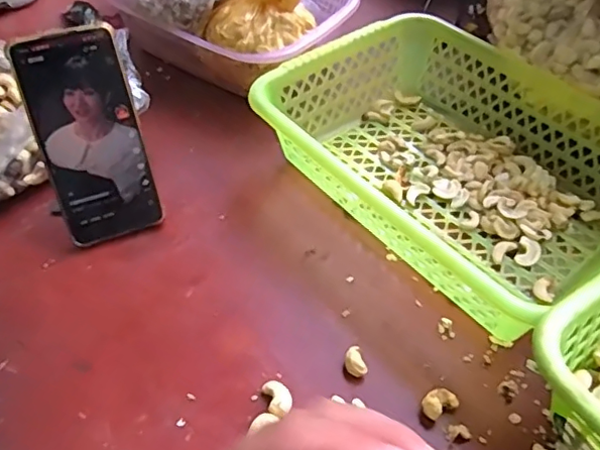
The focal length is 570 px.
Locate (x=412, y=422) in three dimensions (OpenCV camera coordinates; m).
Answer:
(0.076, 0.133, 0.386)

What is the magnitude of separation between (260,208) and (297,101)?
11.2cm

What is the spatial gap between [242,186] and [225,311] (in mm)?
141

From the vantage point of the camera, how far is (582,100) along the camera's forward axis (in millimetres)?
502

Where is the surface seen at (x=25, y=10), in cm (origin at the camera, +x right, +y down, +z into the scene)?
(-36.8, -28.8, 75.7)

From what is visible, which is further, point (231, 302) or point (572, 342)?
point (231, 302)

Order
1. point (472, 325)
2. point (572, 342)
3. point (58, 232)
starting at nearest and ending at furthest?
point (572, 342) < point (472, 325) < point (58, 232)

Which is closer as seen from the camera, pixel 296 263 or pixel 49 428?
pixel 49 428

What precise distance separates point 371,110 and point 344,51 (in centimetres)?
7.2

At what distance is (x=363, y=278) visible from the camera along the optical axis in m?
0.463

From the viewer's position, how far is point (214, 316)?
434mm

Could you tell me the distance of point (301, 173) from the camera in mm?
543

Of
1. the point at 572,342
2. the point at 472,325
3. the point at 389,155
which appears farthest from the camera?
the point at 389,155

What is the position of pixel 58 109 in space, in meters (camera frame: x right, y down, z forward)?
(-0.185, -0.089, 0.435)

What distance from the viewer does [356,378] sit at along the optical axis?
1.331 feet

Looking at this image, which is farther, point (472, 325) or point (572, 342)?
point (472, 325)

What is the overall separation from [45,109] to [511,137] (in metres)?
0.421

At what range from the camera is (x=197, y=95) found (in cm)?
63.7

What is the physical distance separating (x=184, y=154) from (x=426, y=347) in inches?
11.74

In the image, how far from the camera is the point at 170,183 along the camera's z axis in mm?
532

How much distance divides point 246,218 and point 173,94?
0.214m

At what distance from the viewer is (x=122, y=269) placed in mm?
463

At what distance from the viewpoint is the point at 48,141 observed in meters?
0.438
